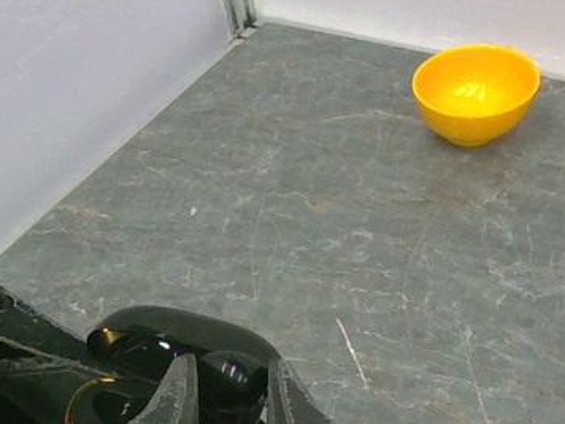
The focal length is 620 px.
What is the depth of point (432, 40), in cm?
72.7
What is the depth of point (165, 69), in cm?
83.0
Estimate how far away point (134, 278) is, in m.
0.584
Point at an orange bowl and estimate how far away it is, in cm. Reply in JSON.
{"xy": [475, 89], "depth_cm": 60.7}
